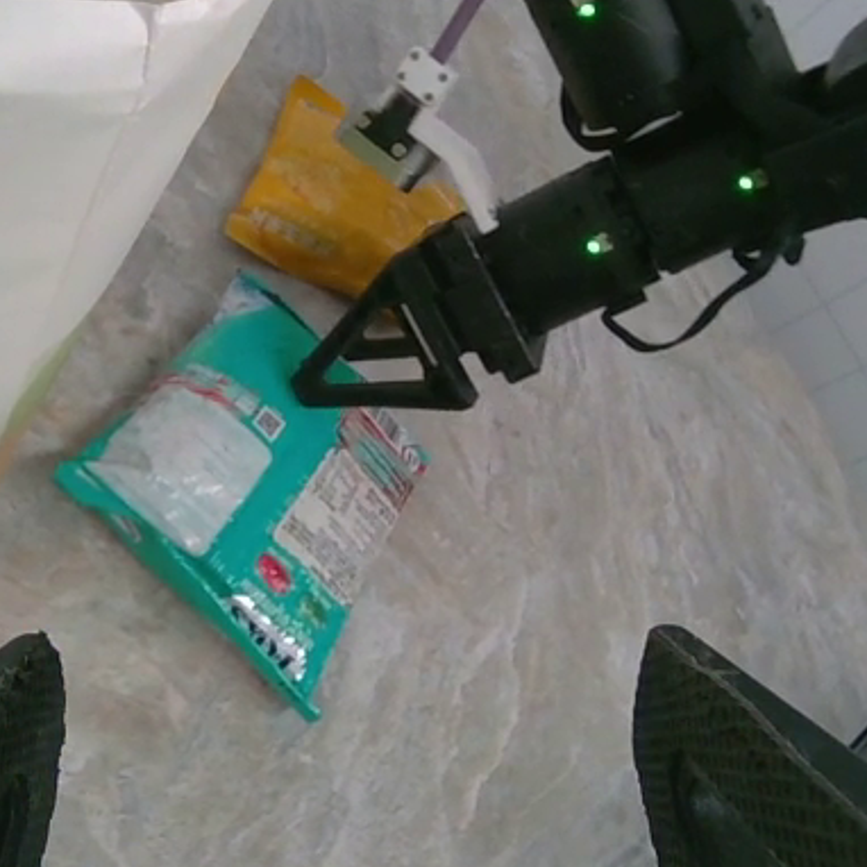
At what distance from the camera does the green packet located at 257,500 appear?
0.363 meters
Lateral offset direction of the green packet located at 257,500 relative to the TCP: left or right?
Left
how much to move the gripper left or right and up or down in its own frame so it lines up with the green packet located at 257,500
Left by 0.035 meters / down by 0.141 meters
